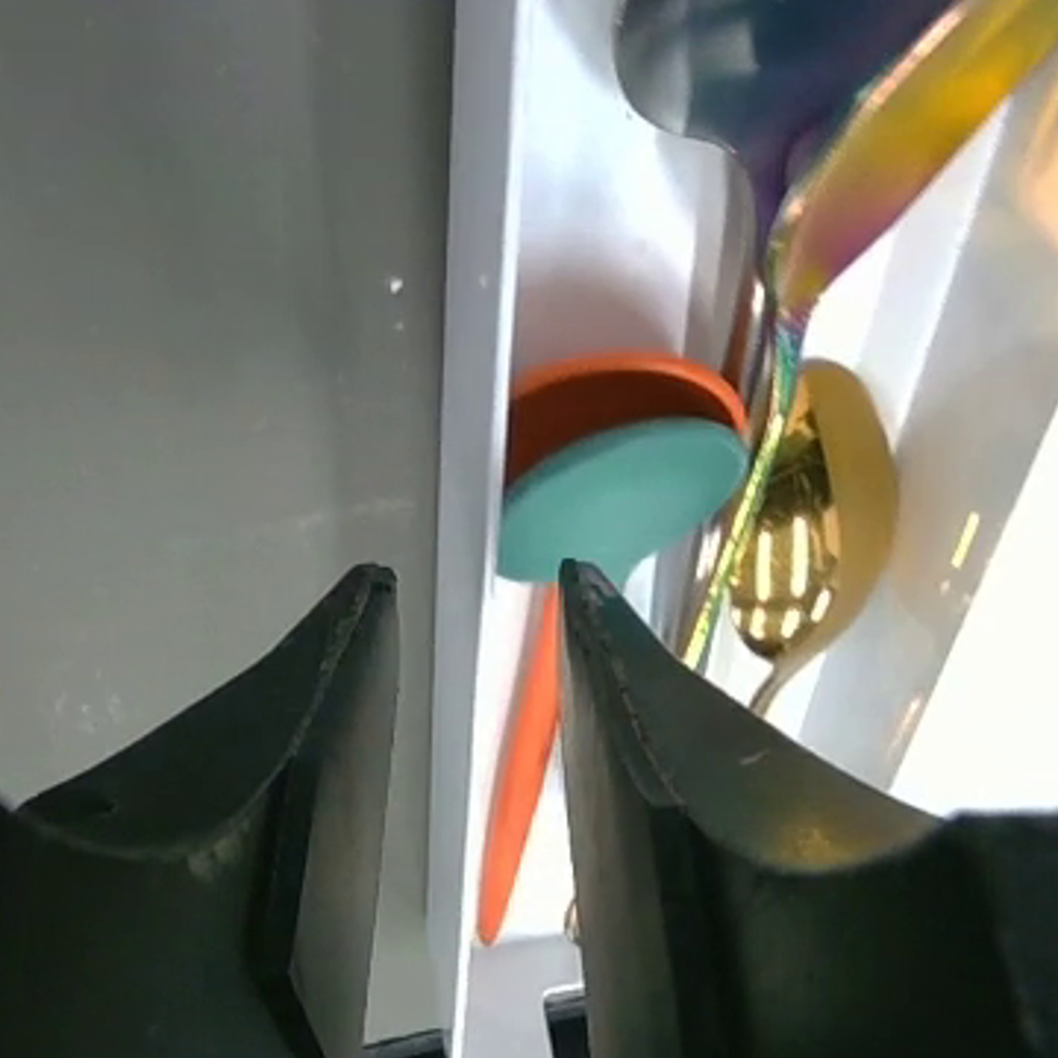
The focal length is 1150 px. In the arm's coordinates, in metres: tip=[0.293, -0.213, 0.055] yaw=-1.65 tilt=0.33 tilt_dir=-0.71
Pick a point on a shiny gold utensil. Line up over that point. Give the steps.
Shiny gold utensil: at (812, 559)
Where the gripper would land: (448, 510)
Gap right in the image ≈ 0.063 m
Gap up in the image ≈ -0.028 m
Image right, in the arm's axes = (cos(yaw), sin(yaw)) = (cos(-1.65), sin(-1.65)) = (-0.079, -0.997)
Image up, in the arm's axes = (-sin(yaw), cos(yaw)) = (0.997, -0.079)
Move = gap right · image right + gap up · image up = 0.063 · (-0.079, -0.997) + (-0.028) · (0.997, -0.079) = (-0.033, -0.061) m
New position = tip + move = (0.293, -0.213) + (-0.033, -0.061) = (0.260, -0.274) m
Length of the move = √((-0.033)² + (-0.061)²) = 0.069 m
Lined up already (within 0.02 m)? 0.069 ≥ 0.02, so no
